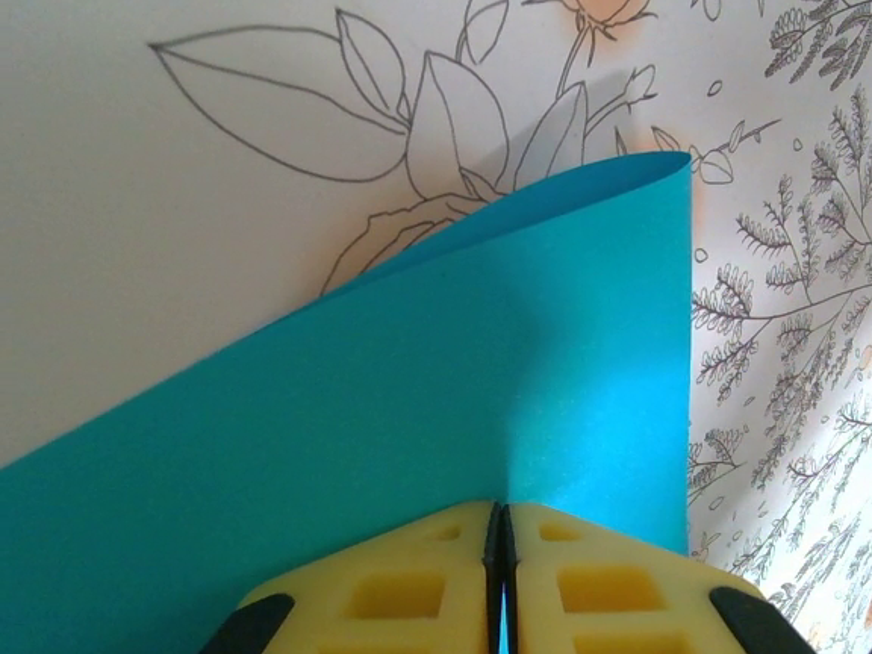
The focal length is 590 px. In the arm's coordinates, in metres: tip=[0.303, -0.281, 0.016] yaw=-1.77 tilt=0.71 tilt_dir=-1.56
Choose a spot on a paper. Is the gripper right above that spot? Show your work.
Paper: at (454, 373)
Spot straight below the gripper: (494, 523)
Offset right in the image ≈ -0.009 m
Offset up in the image ≈ 0.030 m
Image right, in the arm's axes = (cos(yaw), sin(yaw)) = (cos(-1.77), sin(-1.77)) = (-0.198, -0.980)
Image up, in the arm's axes = (-sin(yaw), cos(yaw)) = (0.980, -0.198)
Move = offset right × image right + offset up × image up = -0.009 × (-0.198, -0.980) + 0.030 × (0.980, -0.198) = (0.031, 0.003) m
Target = tip + move = (0.303, -0.281) + (0.031, 0.003) = (0.334, -0.278) m
Distance to move = √(0.031² + 0.003²) = 0.031 m
Lined up (within 0.02 m)? 0.031 ≥ 0.02, so no
